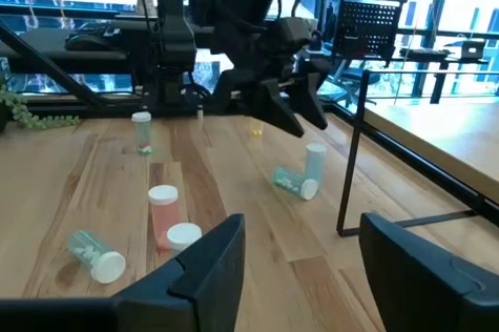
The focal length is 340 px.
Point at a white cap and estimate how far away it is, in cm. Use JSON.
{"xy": [162, 194], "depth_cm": 31.2}
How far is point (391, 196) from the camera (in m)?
0.465
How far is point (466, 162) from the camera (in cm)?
21.3
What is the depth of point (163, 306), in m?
0.047
